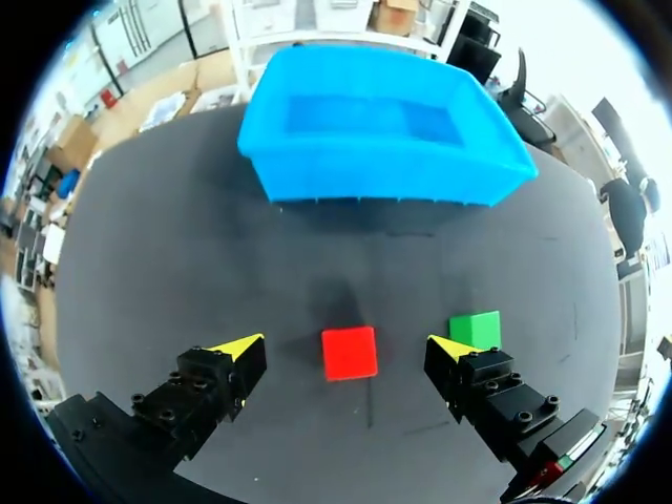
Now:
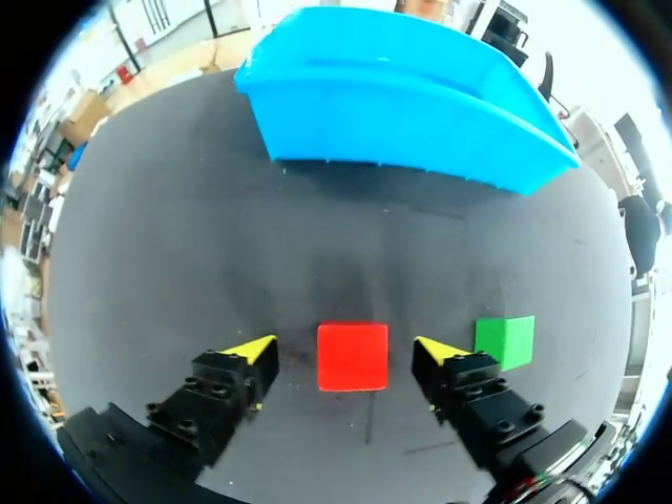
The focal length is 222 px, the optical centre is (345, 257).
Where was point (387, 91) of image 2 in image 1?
[359, 147]
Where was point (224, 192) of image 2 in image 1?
[233, 231]
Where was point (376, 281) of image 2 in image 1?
[363, 295]
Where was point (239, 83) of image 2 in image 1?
[242, 149]
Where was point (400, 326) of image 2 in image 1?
[384, 327]
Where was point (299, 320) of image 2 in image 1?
[306, 330]
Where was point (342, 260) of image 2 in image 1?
[335, 281]
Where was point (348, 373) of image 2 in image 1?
[347, 364]
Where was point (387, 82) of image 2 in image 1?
[359, 141]
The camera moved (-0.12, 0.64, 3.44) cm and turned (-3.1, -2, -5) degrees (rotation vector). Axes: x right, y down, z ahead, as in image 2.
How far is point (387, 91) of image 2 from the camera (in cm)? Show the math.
Match in image 1: (359, 147)
Lens distortion: too large to triangulate
Depth ≈ 7.8 cm
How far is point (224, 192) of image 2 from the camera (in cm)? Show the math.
Match in image 1: (233, 231)
Lens distortion: too large to triangulate
Depth ≈ 12.6 cm
